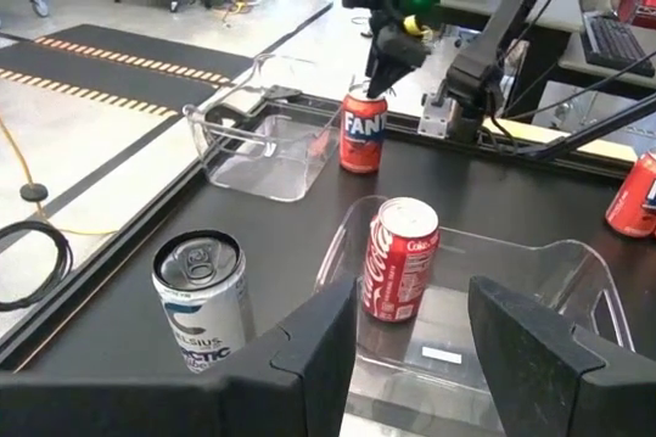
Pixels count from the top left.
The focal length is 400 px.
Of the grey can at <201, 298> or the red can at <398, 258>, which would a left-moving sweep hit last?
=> The grey can.
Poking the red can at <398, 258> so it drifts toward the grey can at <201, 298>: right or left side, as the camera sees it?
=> Right.
